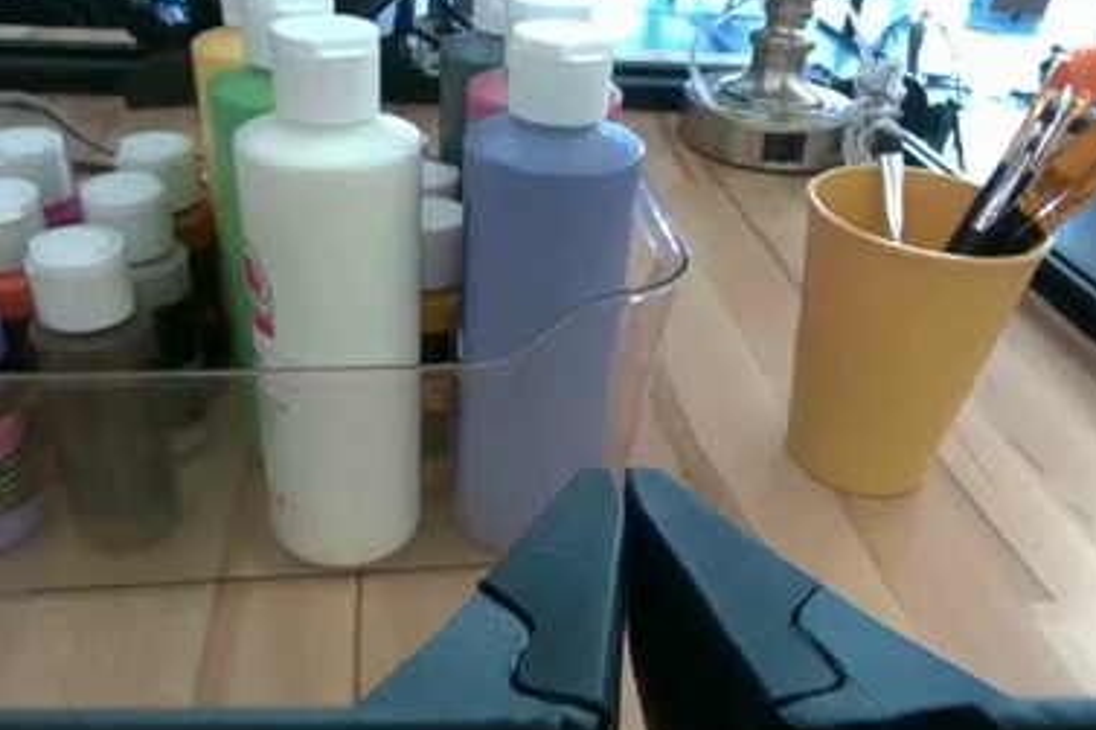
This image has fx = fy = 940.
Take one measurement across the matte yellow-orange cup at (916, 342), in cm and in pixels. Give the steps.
Real size ≈ 11.7 cm
Opposite edges: (903, 491), (932, 176)
Size in pixels = sqrt((932 - 903)^2 + (491 - 176)^2) = 316 px
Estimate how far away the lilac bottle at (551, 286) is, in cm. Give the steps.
Real size ≈ 4.1 cm
Opposite edges: (465, 276), (609, 294)
Size in pixels = sqrt((609 - 465)^2 + (294 - 276)^2) = 145 px
Depth = focal length * real size / size in pixels = 940 * 4.1 / 145 = 26.6 cm
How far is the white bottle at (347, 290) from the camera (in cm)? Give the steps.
Real size ≈ 4.5 cm
Opposite edges: (248, 290), (417, 290)
Size in pixels = 417 - 248 = 169 px
Depth = focal length * real size / size in pixels = 940 * 4.5 / 169 = 25.0 cm
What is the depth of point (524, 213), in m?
0.245
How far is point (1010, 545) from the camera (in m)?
0.338
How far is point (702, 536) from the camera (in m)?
0.086
